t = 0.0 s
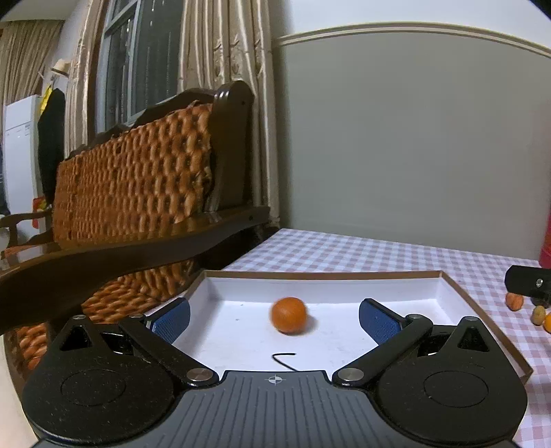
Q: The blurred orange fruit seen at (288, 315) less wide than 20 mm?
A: nope
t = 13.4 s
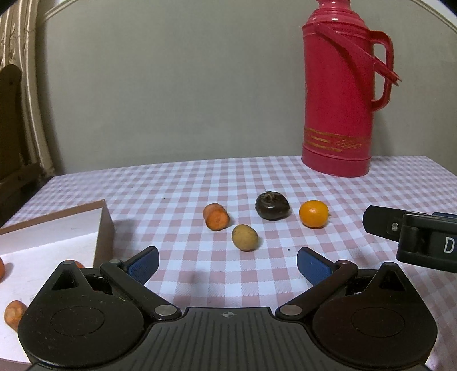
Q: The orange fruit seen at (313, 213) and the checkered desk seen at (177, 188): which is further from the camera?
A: the checkered desk
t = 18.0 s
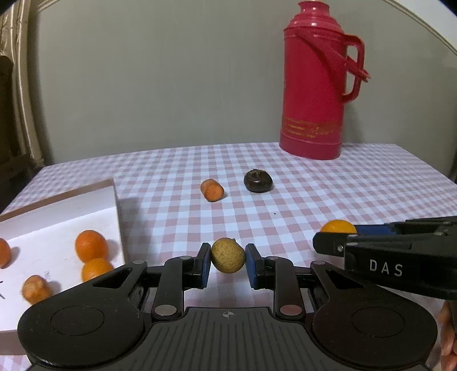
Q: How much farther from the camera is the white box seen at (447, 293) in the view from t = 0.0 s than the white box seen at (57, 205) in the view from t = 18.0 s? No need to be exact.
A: 40 mm
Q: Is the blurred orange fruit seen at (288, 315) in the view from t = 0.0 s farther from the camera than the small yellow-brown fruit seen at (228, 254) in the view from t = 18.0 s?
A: yep
